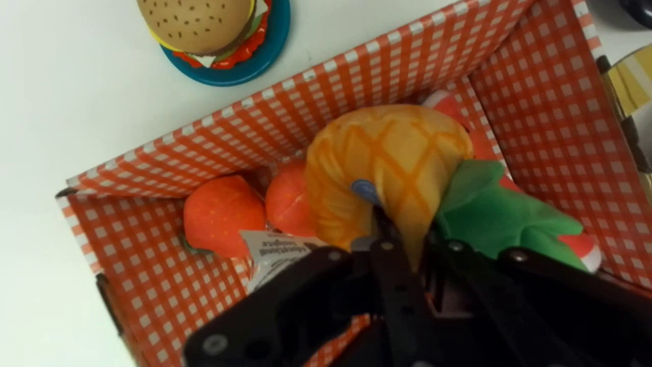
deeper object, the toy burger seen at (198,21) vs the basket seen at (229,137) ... the toy burger
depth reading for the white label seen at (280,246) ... 7.8 inches
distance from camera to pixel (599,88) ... 6.7 inches
